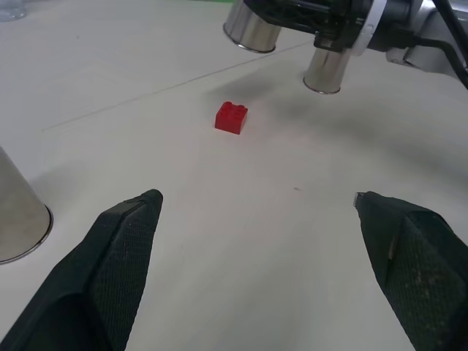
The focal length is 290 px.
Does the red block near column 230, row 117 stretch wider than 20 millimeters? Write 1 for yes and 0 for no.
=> 1
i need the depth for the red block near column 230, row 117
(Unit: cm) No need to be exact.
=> ~33 centimeters
